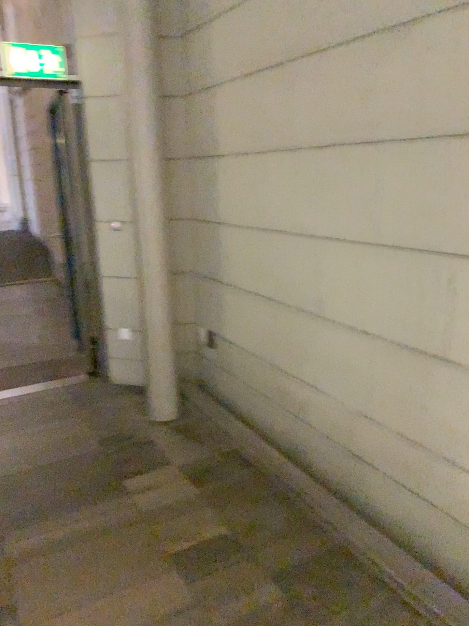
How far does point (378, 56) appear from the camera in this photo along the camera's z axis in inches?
77.9

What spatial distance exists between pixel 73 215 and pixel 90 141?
58cm

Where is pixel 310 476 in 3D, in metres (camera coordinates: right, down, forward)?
(0.42, 0.93, 2.82)

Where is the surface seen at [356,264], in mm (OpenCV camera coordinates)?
(536, -183, 2260)

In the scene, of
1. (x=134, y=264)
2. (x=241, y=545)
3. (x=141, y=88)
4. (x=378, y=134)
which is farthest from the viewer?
(x=134, y=264)

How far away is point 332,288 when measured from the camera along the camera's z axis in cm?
243

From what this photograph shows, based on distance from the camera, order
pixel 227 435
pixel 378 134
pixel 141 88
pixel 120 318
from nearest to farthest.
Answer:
pixel 378 134
pixel 141 88
pixel 227 435
pixel 120 318

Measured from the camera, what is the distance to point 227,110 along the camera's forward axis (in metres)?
2.98

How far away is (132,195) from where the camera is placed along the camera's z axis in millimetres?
3197

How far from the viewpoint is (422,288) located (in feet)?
6.46

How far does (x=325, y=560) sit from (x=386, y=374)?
0.80m

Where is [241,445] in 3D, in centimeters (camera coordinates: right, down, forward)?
(5, 78, 292)

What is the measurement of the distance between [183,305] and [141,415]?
0.90 metres

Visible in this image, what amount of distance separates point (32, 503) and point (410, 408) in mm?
1828

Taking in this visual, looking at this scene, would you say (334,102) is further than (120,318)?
No

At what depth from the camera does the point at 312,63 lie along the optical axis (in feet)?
7.56

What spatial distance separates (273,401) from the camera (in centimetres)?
304

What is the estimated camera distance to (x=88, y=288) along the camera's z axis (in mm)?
3891

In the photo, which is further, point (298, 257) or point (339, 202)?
point (298, 257)

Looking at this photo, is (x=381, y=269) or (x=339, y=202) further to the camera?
(x=339, y=202)

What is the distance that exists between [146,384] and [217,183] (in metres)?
1.34

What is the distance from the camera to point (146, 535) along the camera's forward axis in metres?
2.28

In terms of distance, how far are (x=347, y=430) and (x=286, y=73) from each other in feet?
5.67
